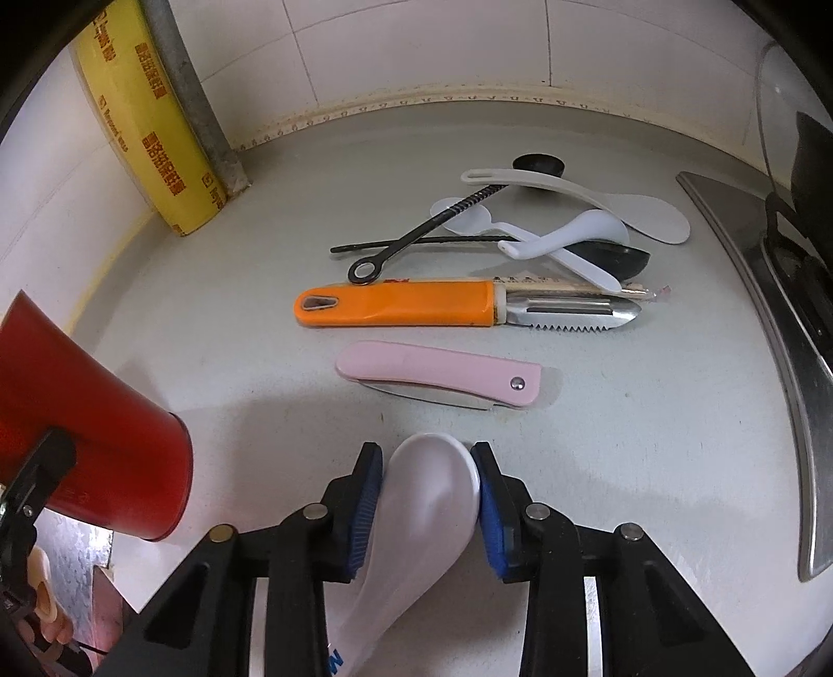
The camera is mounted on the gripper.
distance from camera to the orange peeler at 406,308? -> About 16.0 cm.
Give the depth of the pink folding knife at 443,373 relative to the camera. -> About 14.4 cm.
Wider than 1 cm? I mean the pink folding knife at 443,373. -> Yes.
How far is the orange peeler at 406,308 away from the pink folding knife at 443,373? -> About 4.0 cm.
